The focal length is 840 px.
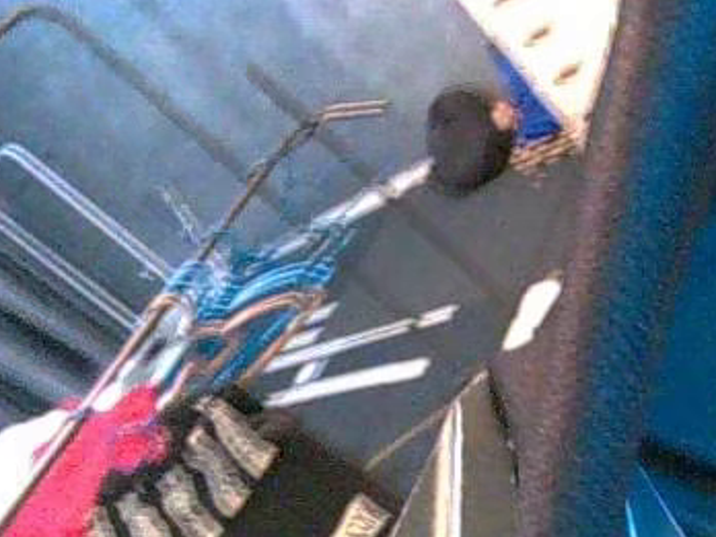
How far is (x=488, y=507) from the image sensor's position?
7.4 centimetres

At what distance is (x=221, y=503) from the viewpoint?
1082 millimetres

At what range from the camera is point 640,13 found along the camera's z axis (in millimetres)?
64

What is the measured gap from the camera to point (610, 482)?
60 millimetres

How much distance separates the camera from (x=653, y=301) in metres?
0.060

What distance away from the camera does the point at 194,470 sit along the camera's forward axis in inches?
42.68
